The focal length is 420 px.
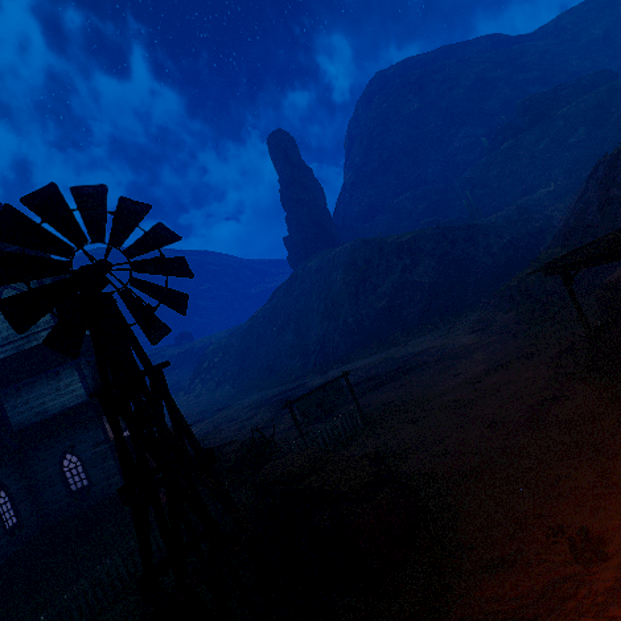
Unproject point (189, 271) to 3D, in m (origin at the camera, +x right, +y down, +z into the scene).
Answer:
(-2.06, -0.71, 7.60)

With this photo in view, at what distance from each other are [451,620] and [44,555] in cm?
2133

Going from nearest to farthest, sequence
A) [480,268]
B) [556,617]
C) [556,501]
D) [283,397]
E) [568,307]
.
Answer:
1. [556,617]
2. [556,501]
3. [568,307]
4. [283,397]
5. [480,268]

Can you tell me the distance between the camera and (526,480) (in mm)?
9052

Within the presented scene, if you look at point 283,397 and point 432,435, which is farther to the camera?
point 283,397

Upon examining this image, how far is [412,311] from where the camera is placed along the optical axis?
4260 centimetres

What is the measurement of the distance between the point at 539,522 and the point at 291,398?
28.3 m

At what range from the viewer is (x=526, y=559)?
22.8 ft

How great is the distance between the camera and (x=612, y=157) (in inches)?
1128

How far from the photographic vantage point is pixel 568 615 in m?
5.66

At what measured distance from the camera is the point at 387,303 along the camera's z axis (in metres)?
45.4

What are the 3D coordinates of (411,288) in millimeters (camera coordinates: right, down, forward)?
(10968, -2434, 43934)

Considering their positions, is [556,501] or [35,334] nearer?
[556,501]

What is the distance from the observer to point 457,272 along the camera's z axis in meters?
42.4

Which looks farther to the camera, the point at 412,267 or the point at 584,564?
the point at 412,267

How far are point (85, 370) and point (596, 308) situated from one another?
86.7 feet

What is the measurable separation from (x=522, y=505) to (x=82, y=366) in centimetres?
2214

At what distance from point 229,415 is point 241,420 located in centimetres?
696

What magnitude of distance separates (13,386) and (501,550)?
77.4ft

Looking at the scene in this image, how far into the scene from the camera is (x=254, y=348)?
218ft

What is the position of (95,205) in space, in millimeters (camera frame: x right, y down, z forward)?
(-3324, -1685, 6931)

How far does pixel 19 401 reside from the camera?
23024 mm

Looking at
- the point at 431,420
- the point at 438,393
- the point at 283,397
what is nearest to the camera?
the point at 431,420
